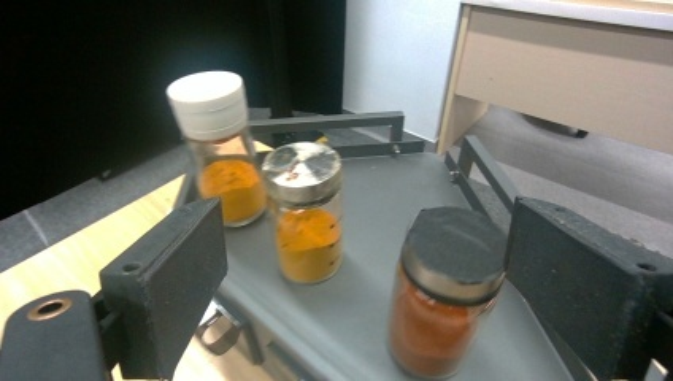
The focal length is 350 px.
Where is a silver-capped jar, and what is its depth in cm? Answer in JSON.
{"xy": [302, 165], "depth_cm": 24.8}
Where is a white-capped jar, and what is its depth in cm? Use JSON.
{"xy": [207, 94], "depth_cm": 24.8}
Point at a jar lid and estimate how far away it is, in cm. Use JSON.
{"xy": [454, 246], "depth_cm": 19.9}
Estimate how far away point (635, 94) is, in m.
1.117
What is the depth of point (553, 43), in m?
1.207
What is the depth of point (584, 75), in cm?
118.6
